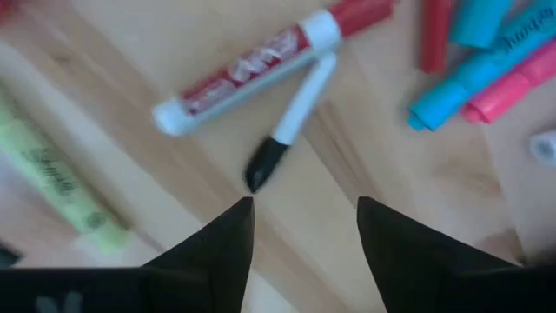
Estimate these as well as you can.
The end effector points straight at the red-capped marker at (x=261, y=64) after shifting 1.8 centimetres to the left and 5.1 centimetres up.
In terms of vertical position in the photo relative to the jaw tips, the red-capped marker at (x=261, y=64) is further up.
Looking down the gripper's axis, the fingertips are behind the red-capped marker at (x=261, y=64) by 3.4 centimetres.
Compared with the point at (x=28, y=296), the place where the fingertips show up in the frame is higher.
